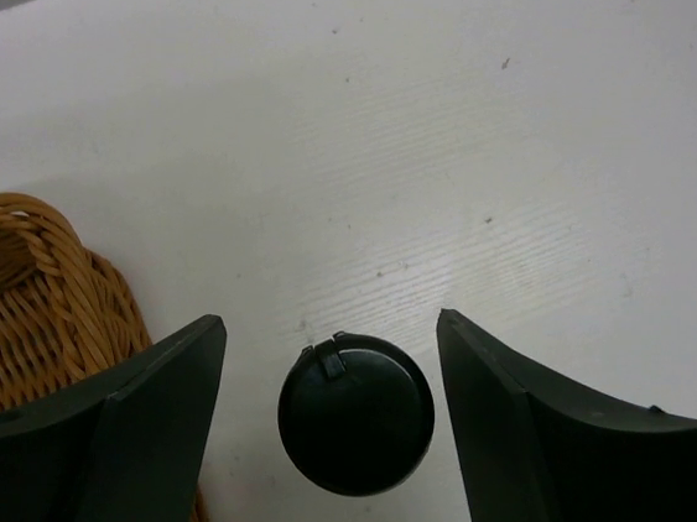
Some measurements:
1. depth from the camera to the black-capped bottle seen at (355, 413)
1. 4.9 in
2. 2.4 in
1.
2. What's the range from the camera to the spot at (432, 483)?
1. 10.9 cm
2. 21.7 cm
2.
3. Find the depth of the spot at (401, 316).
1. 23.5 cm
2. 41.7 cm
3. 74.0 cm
1.
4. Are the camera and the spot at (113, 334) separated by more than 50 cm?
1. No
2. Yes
1.
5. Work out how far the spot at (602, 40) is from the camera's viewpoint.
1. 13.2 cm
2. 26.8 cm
2.
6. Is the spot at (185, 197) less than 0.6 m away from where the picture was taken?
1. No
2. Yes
2.
